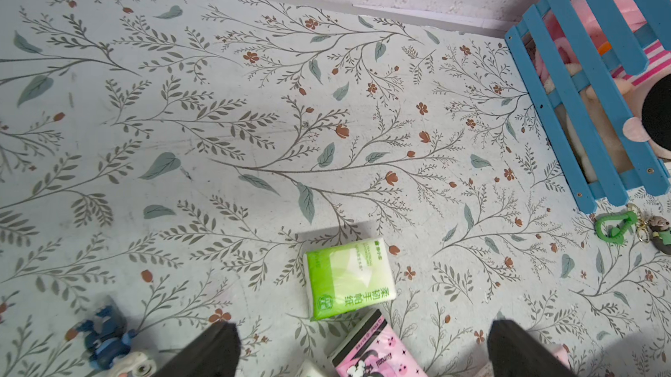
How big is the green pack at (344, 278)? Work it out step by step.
Actual size ≈ 7.5 cm
Edges: (307, 287), (390, 268)
Size in the image = √((390 − 307)² + (287 − 268)²) = 85 px
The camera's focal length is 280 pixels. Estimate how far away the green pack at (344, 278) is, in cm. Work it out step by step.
Depth = focal length × actual size ÷ size in the image = 280 × 7.5 ÷ 85 = 24.7 cm
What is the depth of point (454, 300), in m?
0.296
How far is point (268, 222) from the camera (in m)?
0.267
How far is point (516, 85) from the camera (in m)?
0.453
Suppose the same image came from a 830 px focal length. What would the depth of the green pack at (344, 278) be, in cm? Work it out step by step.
Depth = focal length × actual size ÷ size in the image = 830 × 7.5 ÷ 85 = 73.2 cm
